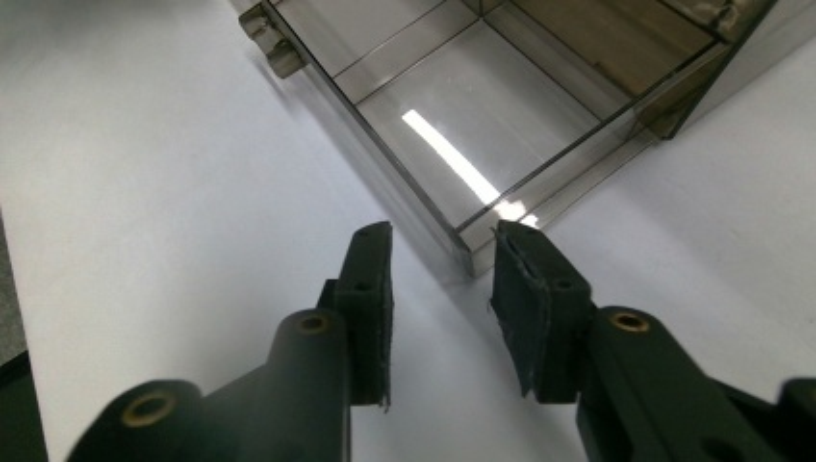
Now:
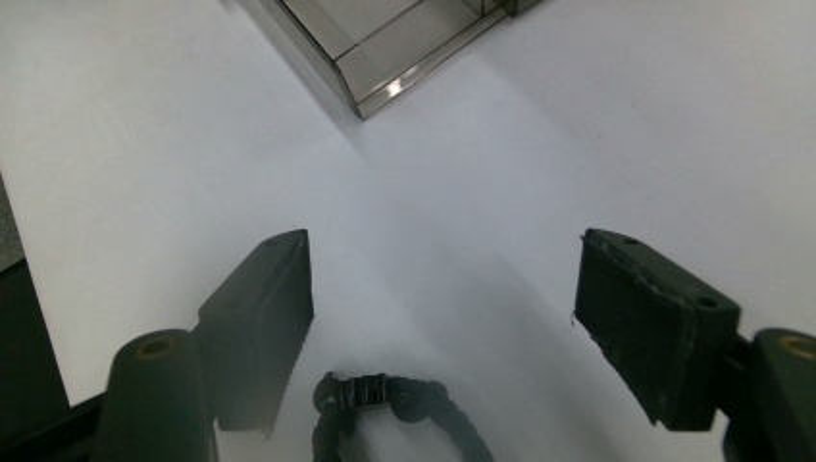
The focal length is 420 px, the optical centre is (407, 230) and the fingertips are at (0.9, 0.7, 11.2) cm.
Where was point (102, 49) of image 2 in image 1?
[145, 159]
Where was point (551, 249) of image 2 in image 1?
out of view
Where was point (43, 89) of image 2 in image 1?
[76, 209]
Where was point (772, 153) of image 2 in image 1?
out of view
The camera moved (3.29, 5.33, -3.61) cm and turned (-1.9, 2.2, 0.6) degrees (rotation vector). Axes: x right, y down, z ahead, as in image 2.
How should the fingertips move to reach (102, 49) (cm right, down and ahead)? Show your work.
Same point in image 1: (145, 159)
Lens distortion: small
With the camera's turn undone = (145, 159) rotated by (1.9, -2.2, -0.6) degrees = (119, 146)
Shift in y = 146 - 49 = 97 px
Pixels from centre = 146 - 230 = -84 px
Depth = (focal length · move down - pixels from centre · move ahead) / shift = (420 · 5.33 - (-84) · (-3.61)) / 97 = (2238.6 - 303.24) / 97 = 1935.36 / 97 = 20.0 cm
Right of the camera ≈ -14.7 cm
Down from the camera ≈ -8.7 cm
From the fingertips = (right, down, depth) - fingertips = (-14.7, -8.7, 20.0) - (0.9, 0.7, 11.2) = (-15.6, -9.4, 8.8) cm
Is that point where the fingertips would close? no
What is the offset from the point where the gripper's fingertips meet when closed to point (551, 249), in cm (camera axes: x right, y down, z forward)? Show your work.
Same point in image 1: out of view, so can't triangulate
Estimated depth ≈ 14.0 cm
Right of the camera = (x - centre x) · depth / focal length = (551 - 407) · 14.0 / 420 = 4.8 cm
Down from the camera = (y - centre y) · depth / focal length = (249 - 230) · 14.0 / 420 = 0.6 cm
From the fingertips = (right, down, depth) - fingertips = (4.8, 0.6, 14.0) - (0.9, 0.7, 11.2) = (3.9, -0.1, 2.8) cm
Is that point where the fingertips would close? no
